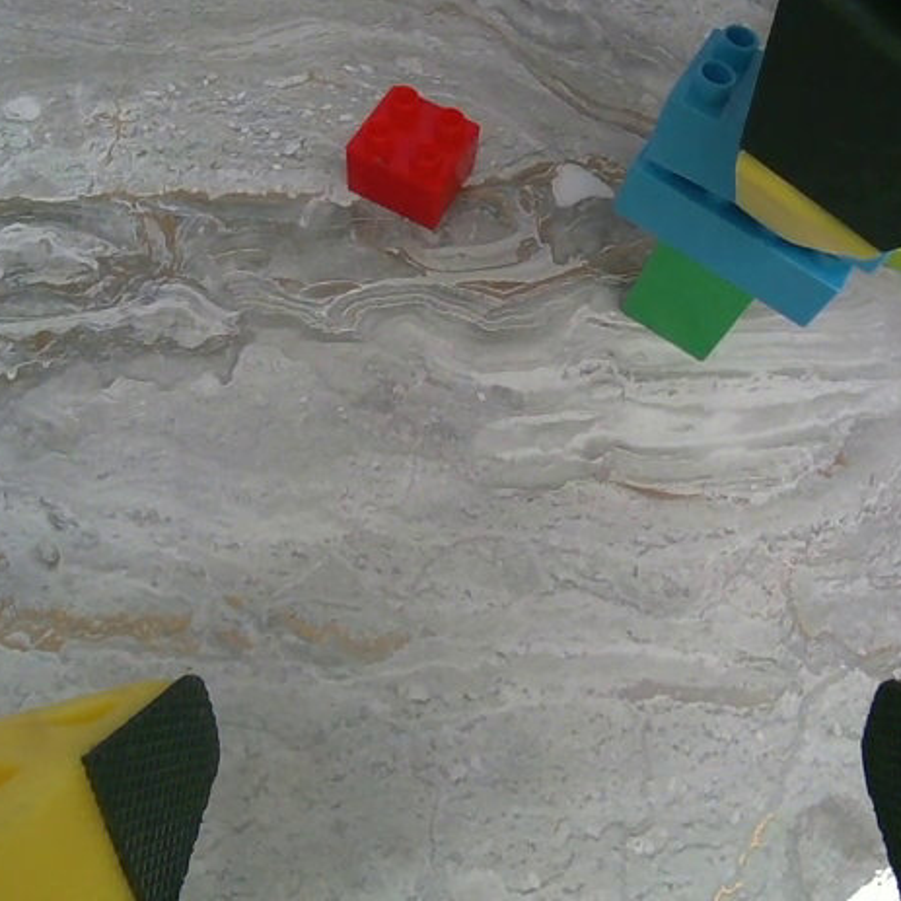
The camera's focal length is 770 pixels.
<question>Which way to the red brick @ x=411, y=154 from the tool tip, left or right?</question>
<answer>left</answer>
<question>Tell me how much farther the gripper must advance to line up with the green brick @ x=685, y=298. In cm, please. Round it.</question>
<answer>16 centimeters</answer>
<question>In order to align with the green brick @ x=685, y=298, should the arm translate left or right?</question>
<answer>right</answer>
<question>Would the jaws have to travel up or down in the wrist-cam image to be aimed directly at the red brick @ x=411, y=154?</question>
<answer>up</answer>
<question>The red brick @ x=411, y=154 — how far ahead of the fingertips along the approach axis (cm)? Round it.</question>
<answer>18 centimeters</answer>
